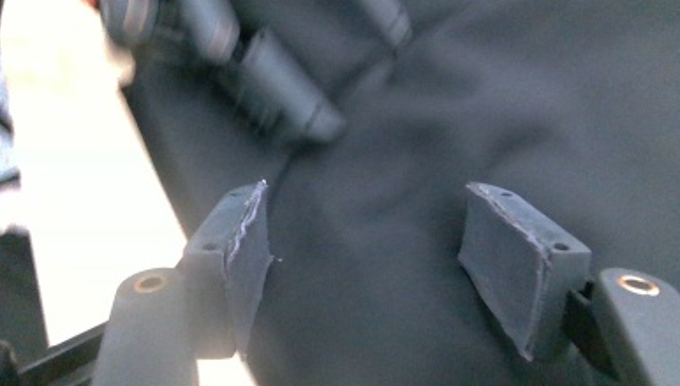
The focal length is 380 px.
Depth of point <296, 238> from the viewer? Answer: 132 mm
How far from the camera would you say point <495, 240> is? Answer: 86 mm
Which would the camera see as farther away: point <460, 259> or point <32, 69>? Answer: point <32, 69>
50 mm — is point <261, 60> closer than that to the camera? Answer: no
